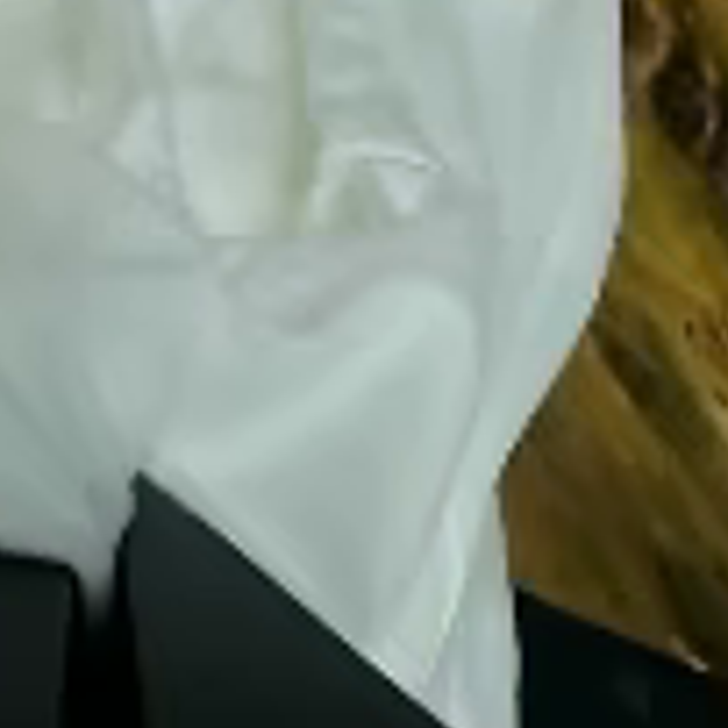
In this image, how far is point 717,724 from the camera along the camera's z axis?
47.1 cm

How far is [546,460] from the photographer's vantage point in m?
0.461

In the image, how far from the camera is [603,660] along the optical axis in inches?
18.49

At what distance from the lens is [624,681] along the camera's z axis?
470mm

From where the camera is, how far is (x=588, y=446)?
1.504 feet

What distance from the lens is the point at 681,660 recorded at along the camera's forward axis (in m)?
0.470

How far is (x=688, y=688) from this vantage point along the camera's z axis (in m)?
0.470
